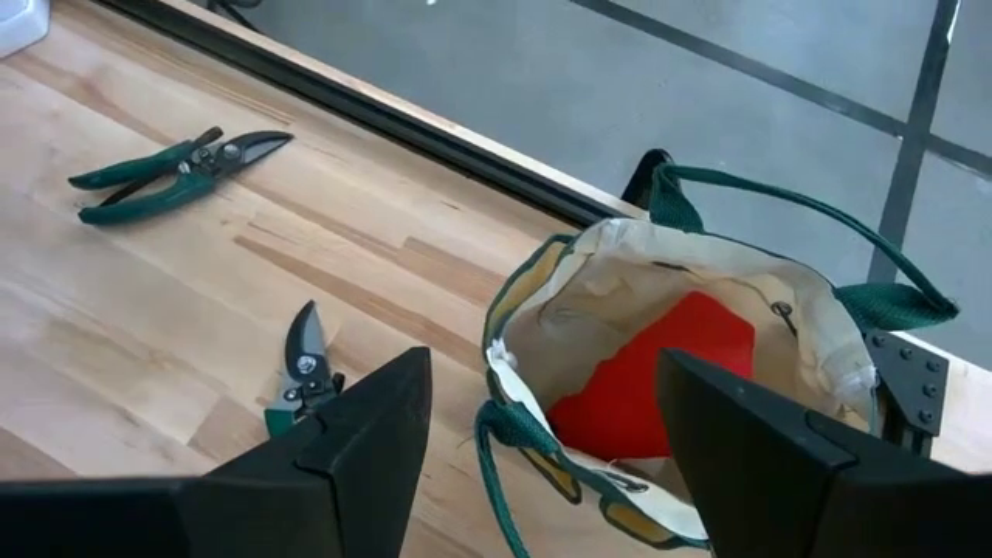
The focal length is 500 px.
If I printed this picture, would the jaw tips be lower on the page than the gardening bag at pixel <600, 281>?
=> yes
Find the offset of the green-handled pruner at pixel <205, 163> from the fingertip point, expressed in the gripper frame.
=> 25 centimetres left; 0 centimetres up; 31 centimetres forward
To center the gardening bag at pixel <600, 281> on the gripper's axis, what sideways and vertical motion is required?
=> 5 centimetres right; 5 centimetres down
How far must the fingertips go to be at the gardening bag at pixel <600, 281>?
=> 20 centimetres
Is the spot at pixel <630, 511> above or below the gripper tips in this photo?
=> below
